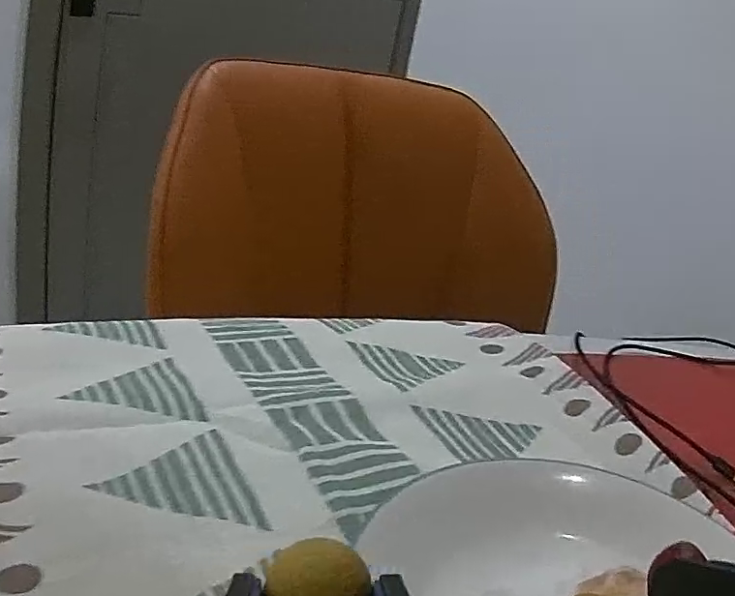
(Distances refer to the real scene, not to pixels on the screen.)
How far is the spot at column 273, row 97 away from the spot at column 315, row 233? 147 millimeters
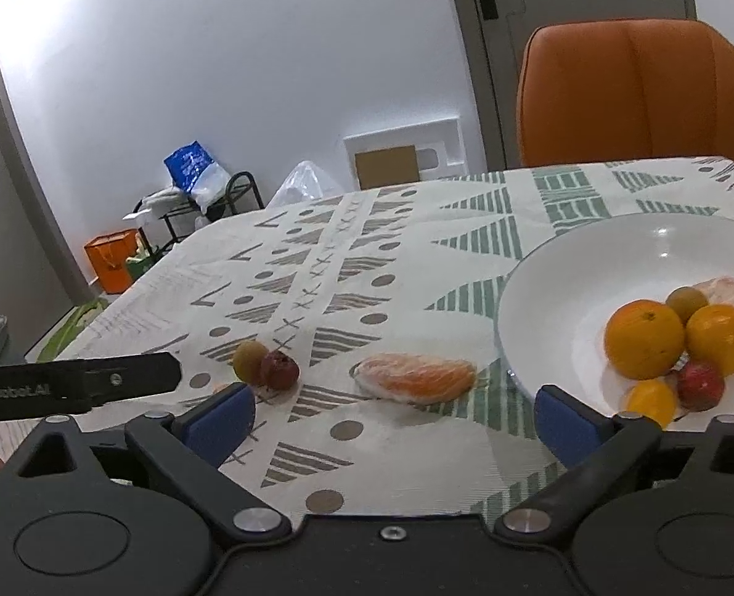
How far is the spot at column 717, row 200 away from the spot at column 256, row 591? 436 millimeters
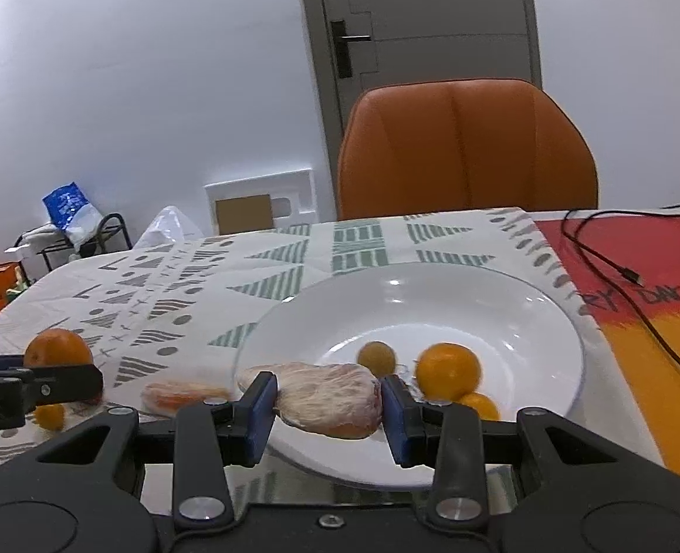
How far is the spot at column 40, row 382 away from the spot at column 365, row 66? 1622 millimeters
